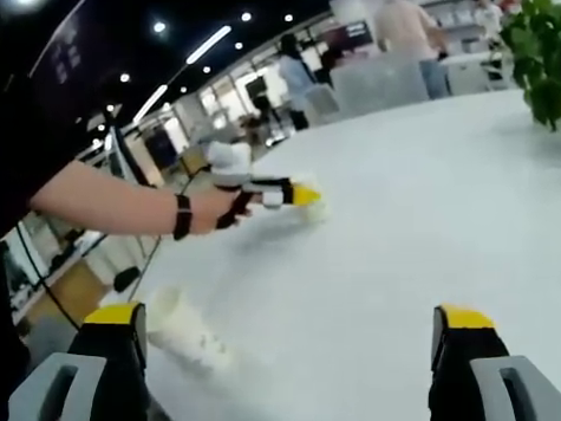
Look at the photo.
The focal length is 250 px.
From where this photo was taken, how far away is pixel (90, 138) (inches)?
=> roughly 172.2 inches
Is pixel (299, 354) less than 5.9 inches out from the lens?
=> no
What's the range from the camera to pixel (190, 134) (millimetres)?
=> roughly 4967 millimetres
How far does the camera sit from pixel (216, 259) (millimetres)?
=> roughly 495 millimetres
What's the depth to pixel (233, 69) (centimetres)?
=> roughly 471.0 centimetres
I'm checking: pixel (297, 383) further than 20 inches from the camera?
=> no
